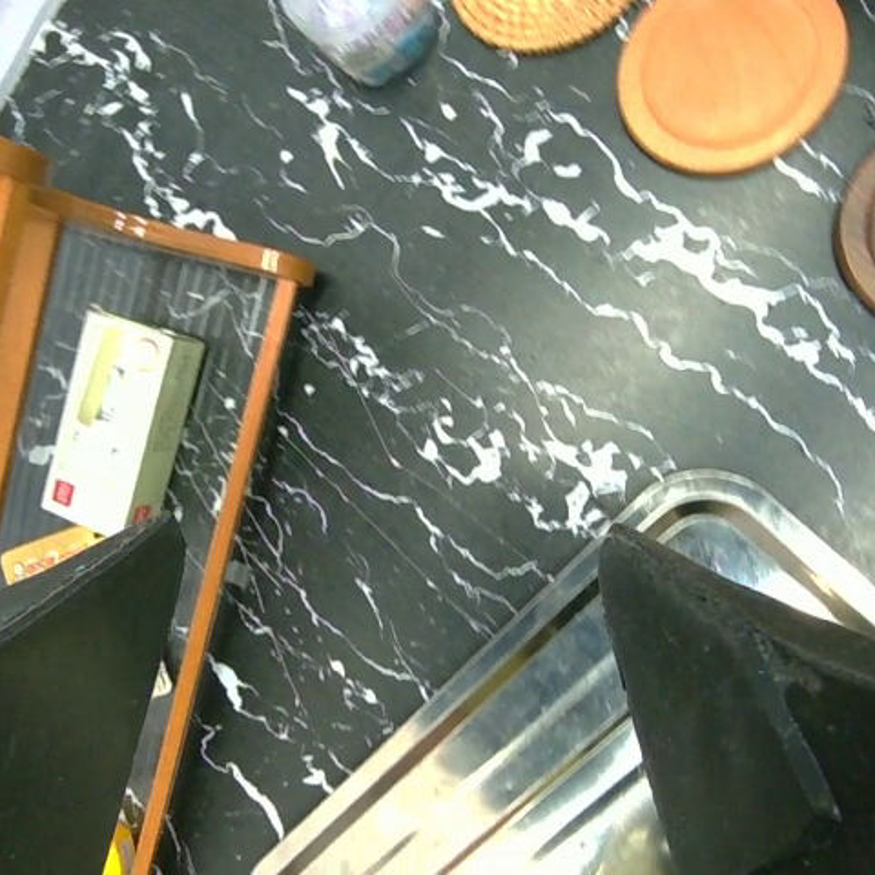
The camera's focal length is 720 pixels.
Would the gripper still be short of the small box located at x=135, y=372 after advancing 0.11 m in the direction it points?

yes

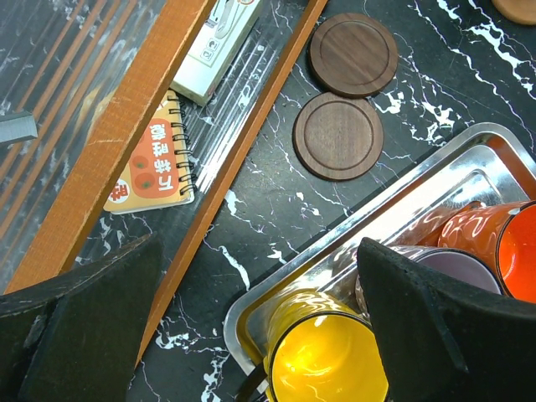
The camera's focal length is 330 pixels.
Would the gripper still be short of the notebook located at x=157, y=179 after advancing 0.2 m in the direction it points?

no

